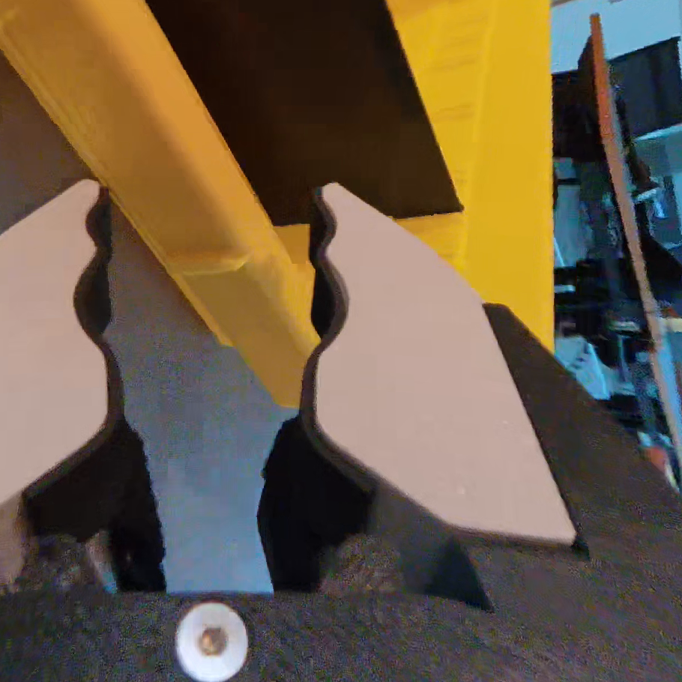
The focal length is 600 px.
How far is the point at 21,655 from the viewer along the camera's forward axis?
5.0cm

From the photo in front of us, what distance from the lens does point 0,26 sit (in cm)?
10.5

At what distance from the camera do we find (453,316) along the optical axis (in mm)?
97

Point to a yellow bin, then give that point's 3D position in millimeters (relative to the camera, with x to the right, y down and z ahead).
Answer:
[84, 6], at (-49, -63, 97)

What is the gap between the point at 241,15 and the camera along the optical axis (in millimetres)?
171

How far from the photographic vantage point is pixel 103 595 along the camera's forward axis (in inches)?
2.16

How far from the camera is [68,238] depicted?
0.096 m

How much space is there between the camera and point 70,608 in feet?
0.175
